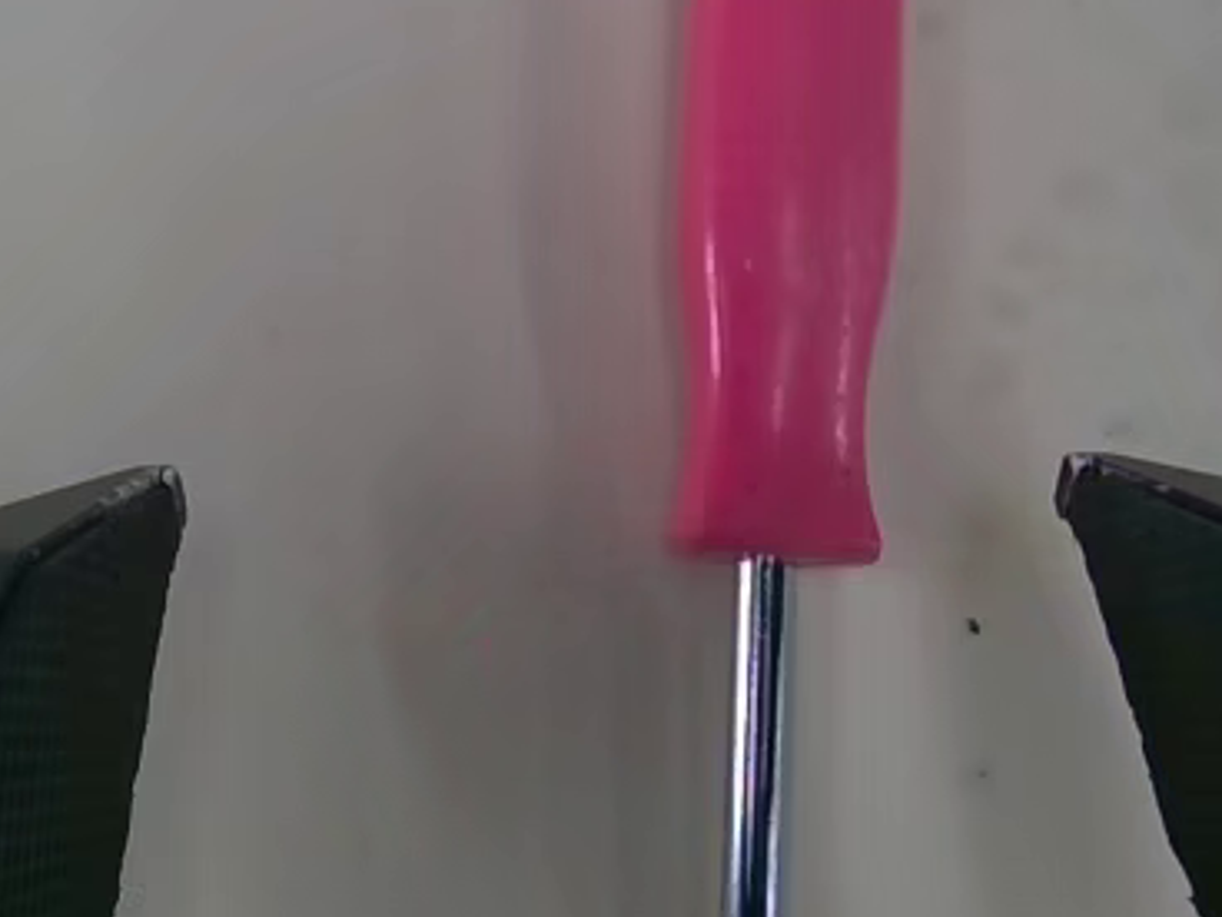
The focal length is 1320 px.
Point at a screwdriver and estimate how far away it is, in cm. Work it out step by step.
Position in the image: (788, 111)
Edge pixels: (685, 425), (864, 431)
Apparent span = sqrt((864 - 685)^2 + (431 - 425)^2) = 179 px
True span: about 1.6 cm
Distance = focal length * true span / apparent span = 1320 * 1.6 / 179 = 11.8 cm
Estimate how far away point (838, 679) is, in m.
0.123
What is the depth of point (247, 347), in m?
0.131
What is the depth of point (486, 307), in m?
0.133
